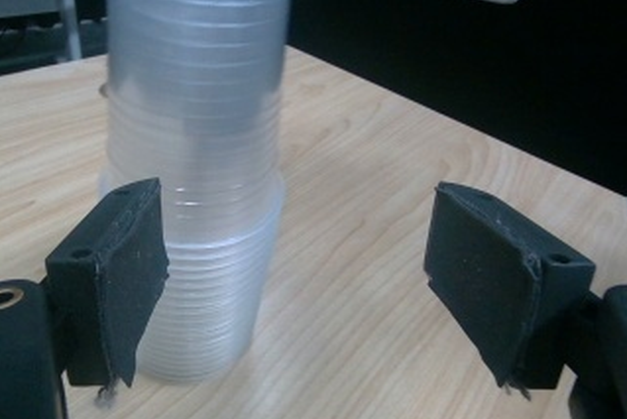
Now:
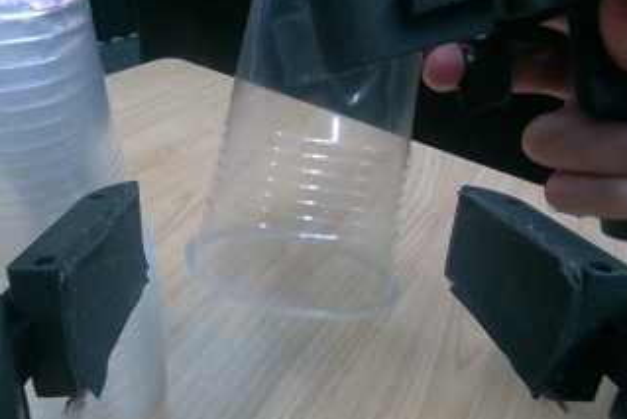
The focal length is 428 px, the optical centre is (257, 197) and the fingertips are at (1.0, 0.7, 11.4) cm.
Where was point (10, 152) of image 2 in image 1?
[191, 85]
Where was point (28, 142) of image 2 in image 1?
[209, 80]
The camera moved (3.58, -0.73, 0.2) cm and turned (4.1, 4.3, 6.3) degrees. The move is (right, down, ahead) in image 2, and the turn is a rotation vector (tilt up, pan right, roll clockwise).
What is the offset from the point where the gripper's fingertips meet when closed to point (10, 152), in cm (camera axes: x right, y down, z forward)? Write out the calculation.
Match in image 1: (191, 85)
Lens distortion: small
Without the rotation = (191, 85) rotated by (-4.1, -4.3, -6.3) degrees = (149, 125)
Disparity in x = 149 - 10 = 139 px
Pixels from centre = 149 - 257 = -108 px
Depth = (focal length · move right - pixels from centre · move ahead) / disparity = (428 · 3.58 - (-108) · 0.2) / 139 = (1532.24 - (-21.6)) / 139 = 1553.84 / 139 = 11.2 cm
Right of the camera = (x - centre x) · depth / focal length = (10 - 257) · 11.2 / 428 = -6.5 cm
Down from the camera = (y - centre y) · depth / focal length = (152 - 197) · 11.2 / 428 = -1.2 cm
Offset = (right, down, depth) - fingertips = (-6.5, -1.2, 11.2) - (1.0, 0.7, 11.4) = (-7.5, -1.9, -0.2) cm
Is that point where the fingertips would close? no
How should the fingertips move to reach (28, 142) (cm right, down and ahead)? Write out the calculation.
Match in image 1: (209, 80)
Lens distortion: small
Without the rotation = (209, 80) rotated by (-4.1, -4.3, -6.3) degrees = (166, 119)
Disparity in x = 166 - 28 = 138 px
Pixels from centre = 166 - 257 = -91 px
Depth = (focal length · move right - pixels from centre · move ahead) / disparity = (428 · 3.58 - (-91) · 0.2) / 138 = (1532.24 - (-18.2)) / 138 = 1550.44 / 138 = 11.2 cm
Right of the camera = (x - centre x) · depth / focal length = (28 - 257) · 11.2 / 428 = -6.0 cm
Down from the camera = (y - centre y) · depth / focal length = (142 - 197) · 11.2 / 428 = -1.4 cm
Offset = (right, down, depth) - fingertips = (-6.0, -1.4, 11.2) - (1.0, 0.7, 11.4) = (-7.0, -2.1, -0.2) cm
Is that point where the fingertips would close? no
